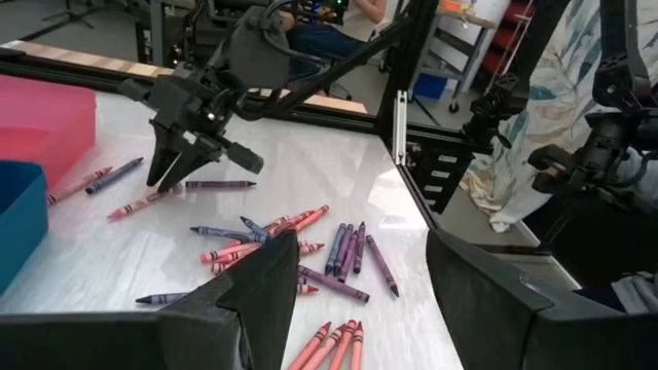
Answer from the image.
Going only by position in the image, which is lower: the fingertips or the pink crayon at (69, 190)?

The fingertips are lower in the image.

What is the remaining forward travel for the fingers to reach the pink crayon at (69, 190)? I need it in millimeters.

263 millimeters in the pointing direction.

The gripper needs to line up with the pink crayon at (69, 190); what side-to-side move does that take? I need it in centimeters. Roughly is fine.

Around 32 centimeters to the left.

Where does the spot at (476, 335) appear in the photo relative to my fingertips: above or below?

In the photo, the spot at (476, 335) is below the fingertips.

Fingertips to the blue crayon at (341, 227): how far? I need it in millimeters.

Roughly 339 millimeters.

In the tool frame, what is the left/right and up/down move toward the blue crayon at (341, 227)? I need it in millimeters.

It's 3 millimeters to the right and 146 millimeters down.

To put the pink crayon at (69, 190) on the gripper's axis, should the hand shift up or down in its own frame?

For pointing at the pink crayon at (69, 190), the required vertical shift in the gripper frame is down.

